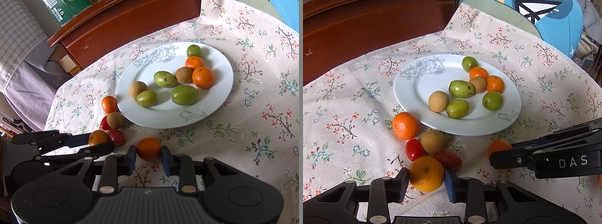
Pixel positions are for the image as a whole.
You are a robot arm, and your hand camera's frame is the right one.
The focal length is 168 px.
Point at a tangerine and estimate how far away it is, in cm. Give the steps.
Pixel: (427, 173)
Opposite edges: (427, 156), (427, 192)
Size in pixels = 192 - 156 = 36 px
Physical size ≈ 3.2 cm
Distance = focal length * physical size / size in pixels = 168 * 3.2 / 36 = 14.9 cm
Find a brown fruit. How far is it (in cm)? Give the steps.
Pixel: (432, 141)
Opposite edges: (428, 130), (438, 152)
Size in pixels = sqrt((438 - 428)^2 + (152 - 130)^2) = 24 px
Physical size ≈ 2.6 cm
Distance = focal length * physical size / size in pixels = 168 * 2.6 / 24 = 18.2 cm
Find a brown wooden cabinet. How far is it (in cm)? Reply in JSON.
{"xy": [360, 32], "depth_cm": 27.4}
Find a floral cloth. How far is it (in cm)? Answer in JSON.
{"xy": [326, 132], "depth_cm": 20.9}
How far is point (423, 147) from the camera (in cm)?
18.2
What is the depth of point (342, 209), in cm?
6.3
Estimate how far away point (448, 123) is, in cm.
20.7
